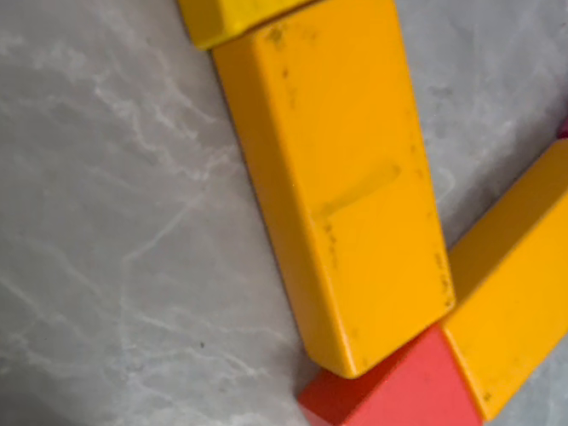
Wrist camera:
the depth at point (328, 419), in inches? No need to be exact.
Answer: Depth: 4 in.
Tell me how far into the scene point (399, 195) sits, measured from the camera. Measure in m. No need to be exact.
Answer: It's about 0.11 m away.
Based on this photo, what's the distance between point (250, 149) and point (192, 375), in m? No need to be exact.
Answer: They're about 0.04 m apart.
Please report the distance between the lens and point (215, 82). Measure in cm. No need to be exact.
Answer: It's about 11 cm away.
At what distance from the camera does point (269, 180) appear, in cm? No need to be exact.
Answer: Roughly 11 cm.
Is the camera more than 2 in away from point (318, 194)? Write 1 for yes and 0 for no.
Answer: 1
